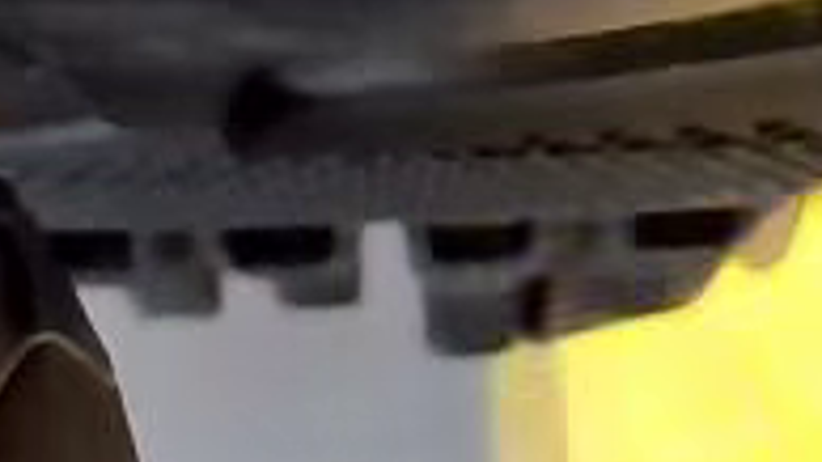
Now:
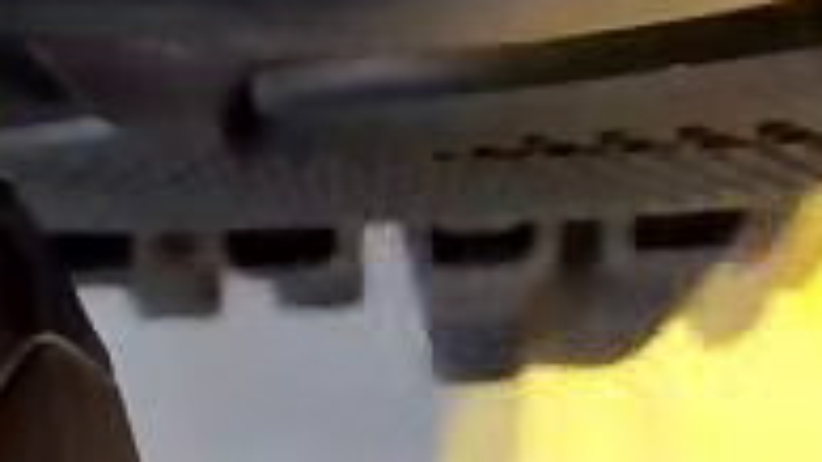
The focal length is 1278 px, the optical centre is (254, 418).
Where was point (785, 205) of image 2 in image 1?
on the gripper
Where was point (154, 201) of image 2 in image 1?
on the gripper
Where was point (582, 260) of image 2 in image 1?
on the gripper
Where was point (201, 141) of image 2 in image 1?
on the gripper
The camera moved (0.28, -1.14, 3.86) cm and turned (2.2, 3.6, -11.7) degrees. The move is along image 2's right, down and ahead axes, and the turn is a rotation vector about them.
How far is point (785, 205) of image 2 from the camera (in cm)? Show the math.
Same point in image 1: it moves with the camera, so can't triangulate
Estimated depth ≈ 8.5 cm
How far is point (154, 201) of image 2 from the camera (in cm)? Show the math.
Same point in image 1: it moves with the camera, so can't triangulate
Estimated depth ≈ 8.6 cm
